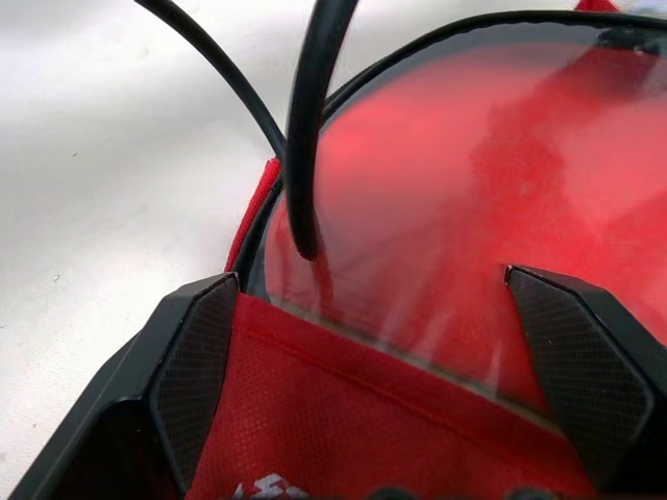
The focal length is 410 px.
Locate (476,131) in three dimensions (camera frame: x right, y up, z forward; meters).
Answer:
(0.044, 0.035, 0.122)

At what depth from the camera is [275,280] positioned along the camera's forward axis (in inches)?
4.16

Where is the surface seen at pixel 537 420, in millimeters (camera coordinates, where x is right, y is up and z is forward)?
(42, -35, 83)

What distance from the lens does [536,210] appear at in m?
0.109

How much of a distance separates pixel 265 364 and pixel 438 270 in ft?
0.156

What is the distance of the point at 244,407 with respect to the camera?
8.9 centimetres

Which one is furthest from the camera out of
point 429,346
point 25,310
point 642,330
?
point 25,310

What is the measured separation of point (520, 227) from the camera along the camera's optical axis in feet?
0.351

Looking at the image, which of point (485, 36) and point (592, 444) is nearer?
point (592, 444)

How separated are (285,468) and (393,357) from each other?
0.032m

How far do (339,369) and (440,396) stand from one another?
0.022 meters

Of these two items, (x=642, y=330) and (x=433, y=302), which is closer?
(x=642, y=330)

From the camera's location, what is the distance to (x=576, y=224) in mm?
106

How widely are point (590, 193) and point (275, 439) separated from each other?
0.101 metres

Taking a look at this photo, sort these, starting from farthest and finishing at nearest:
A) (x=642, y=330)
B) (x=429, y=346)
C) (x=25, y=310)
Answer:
1. (x=25, y=310)
2. (x=429, y=346)
3. (x=642, y=330)

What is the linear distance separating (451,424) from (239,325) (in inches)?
2.03

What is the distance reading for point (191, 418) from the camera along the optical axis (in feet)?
0.232

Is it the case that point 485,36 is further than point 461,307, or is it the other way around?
point 485,36

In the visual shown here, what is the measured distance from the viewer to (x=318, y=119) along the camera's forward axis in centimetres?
7.3

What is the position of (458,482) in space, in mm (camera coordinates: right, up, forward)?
(25, -44, 77)

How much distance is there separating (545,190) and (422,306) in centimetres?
4.9

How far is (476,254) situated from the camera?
0.342 ft

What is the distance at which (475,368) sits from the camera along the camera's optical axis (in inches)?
3.57
